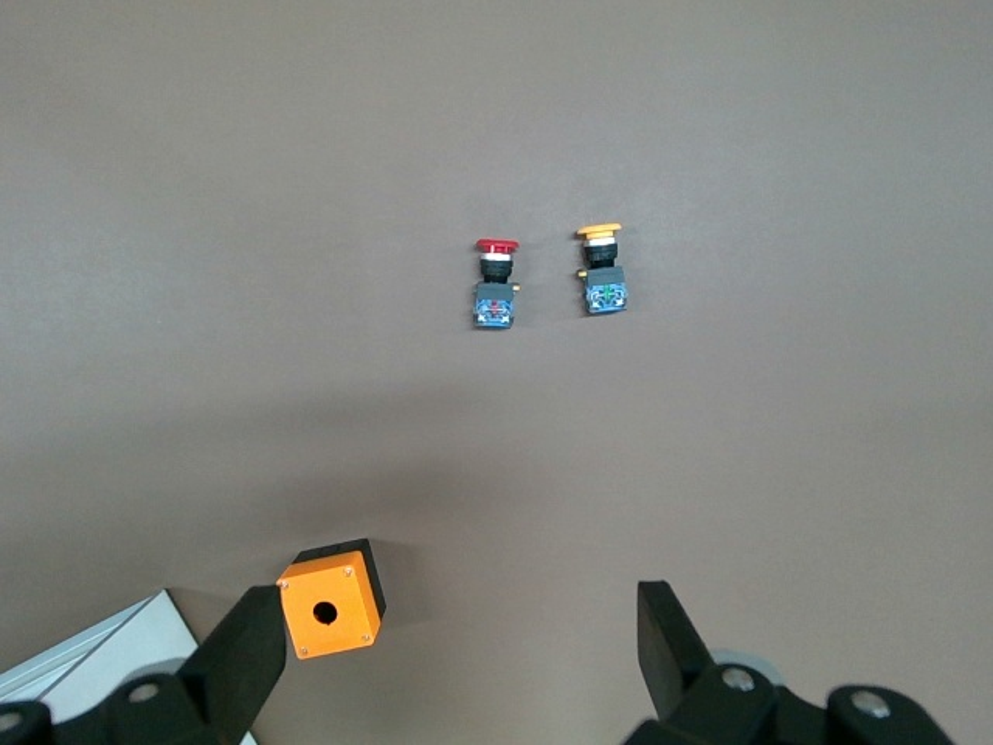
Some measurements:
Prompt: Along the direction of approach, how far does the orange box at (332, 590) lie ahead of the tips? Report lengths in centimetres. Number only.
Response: 34.6

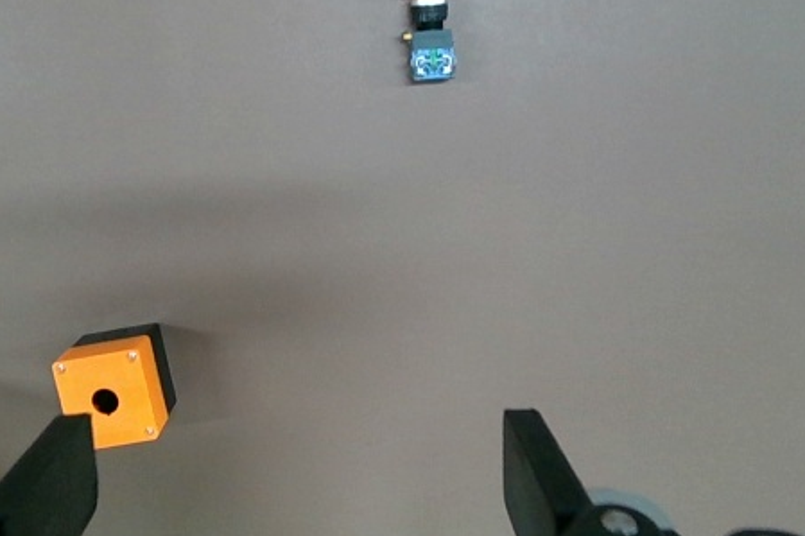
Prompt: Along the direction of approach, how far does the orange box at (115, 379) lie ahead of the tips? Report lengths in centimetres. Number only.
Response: 37.0

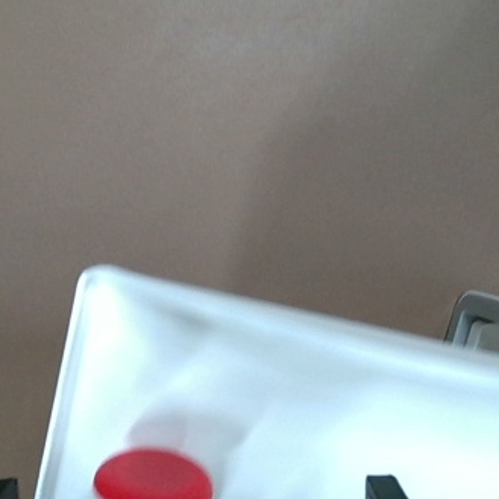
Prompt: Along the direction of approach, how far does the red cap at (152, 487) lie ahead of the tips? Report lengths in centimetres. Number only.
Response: 7.0

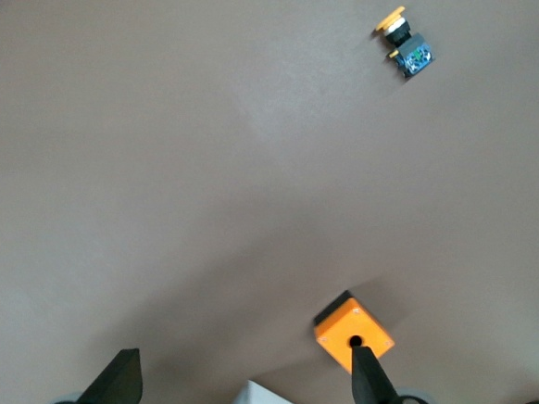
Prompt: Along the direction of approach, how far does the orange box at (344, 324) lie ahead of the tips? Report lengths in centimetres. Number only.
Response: 30.1

